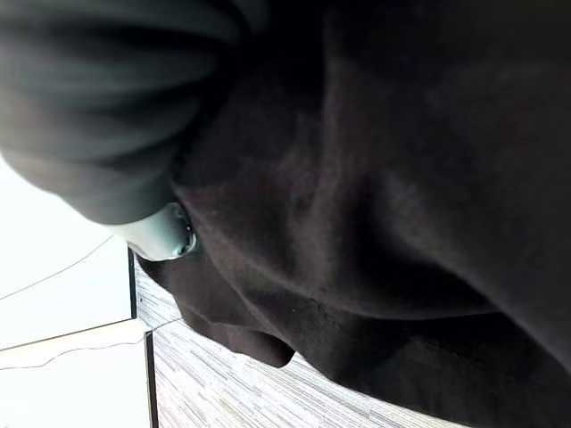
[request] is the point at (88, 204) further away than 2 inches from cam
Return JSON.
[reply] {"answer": true}
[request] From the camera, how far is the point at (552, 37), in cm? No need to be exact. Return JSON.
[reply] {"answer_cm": 4}
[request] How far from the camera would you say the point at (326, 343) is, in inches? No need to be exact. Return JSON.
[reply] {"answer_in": 3}
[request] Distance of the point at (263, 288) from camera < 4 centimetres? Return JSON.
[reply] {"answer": false}
